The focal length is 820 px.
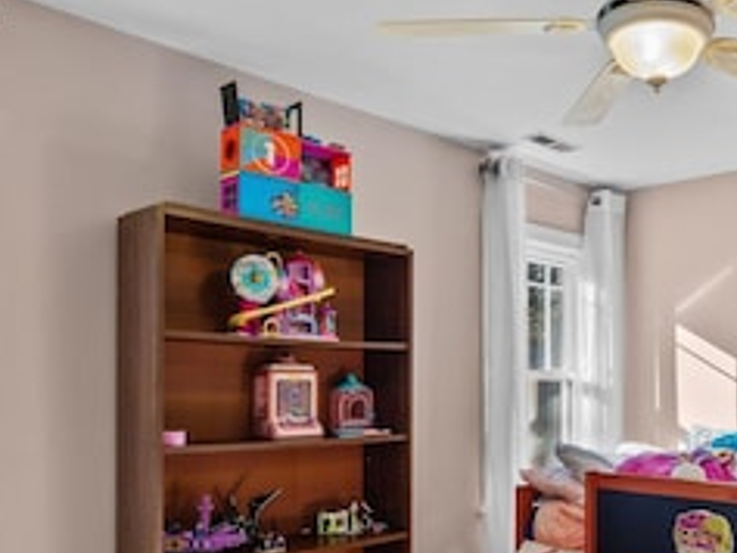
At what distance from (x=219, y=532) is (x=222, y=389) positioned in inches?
19.6

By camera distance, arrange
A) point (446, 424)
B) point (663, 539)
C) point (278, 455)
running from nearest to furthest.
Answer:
1. point (663, 539)
2. point (278, 455)
3. point (446, 424)

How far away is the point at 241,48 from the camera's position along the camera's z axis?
3164mm

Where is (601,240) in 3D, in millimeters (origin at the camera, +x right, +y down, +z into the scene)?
(1296, -205, 4479)

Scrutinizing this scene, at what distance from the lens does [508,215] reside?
3932 millimetres

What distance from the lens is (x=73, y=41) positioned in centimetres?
305

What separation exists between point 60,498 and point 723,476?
2.39m

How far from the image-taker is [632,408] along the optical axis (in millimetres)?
4537

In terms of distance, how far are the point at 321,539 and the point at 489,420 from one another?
108 centimetres

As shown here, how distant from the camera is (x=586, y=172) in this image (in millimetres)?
4334

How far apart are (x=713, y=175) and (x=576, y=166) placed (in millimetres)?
746

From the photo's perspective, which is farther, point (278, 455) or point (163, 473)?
point (278, 455)

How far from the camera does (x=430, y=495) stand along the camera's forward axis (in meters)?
3.68

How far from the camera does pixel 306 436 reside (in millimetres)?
3050

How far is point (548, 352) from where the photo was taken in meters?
4.43

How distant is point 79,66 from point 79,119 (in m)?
0.16

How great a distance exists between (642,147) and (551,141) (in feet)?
1.42

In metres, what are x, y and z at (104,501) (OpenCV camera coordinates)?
(-0.80, 0.74, 2.92)

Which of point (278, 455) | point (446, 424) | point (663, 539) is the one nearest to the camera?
point (663, 539)

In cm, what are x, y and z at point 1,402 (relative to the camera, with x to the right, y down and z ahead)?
(-101, 40, 280)

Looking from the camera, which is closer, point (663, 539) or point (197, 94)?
point (663, 539)

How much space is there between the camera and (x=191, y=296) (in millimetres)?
3101
